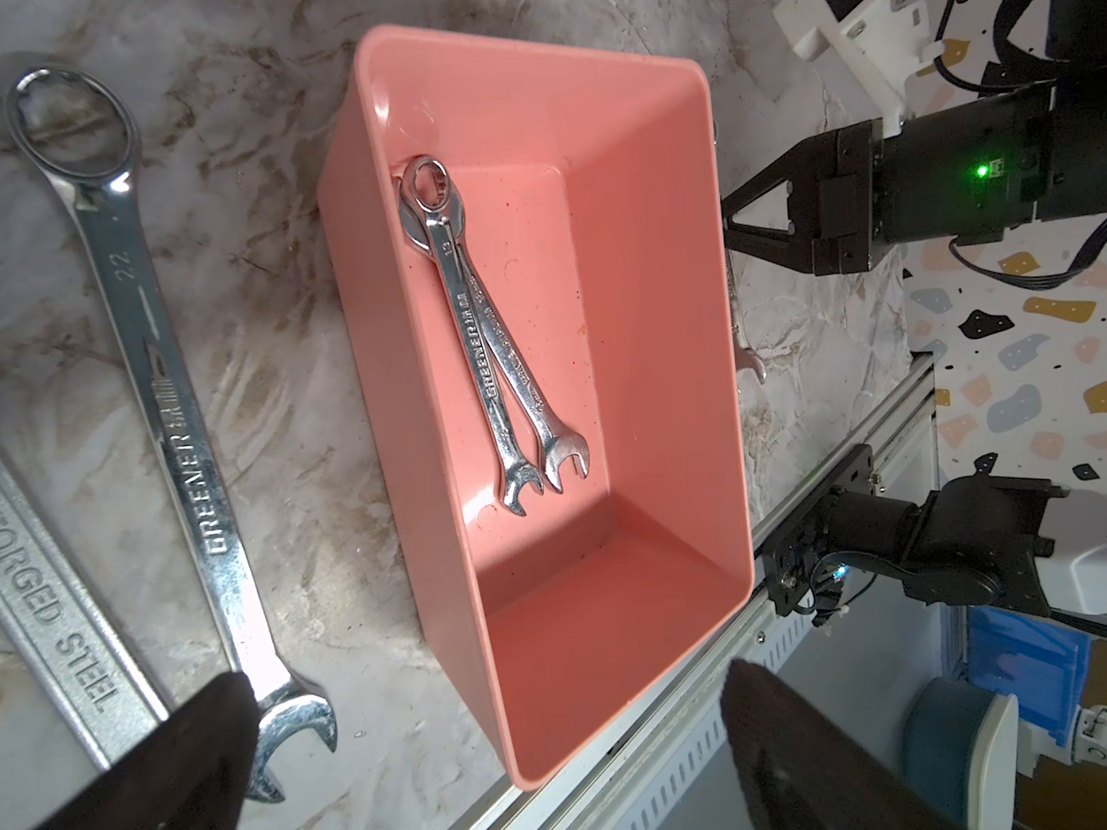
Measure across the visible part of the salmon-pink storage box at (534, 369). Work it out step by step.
Actual span ≈ 23.1 cm
Opposite edges: (503, 40), (572, 755)
Apparent span = √((572 − 503)² + (755 − 40)²) = 718 px
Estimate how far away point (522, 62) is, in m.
0.153
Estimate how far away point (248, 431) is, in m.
0.194
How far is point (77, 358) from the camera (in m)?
0.163
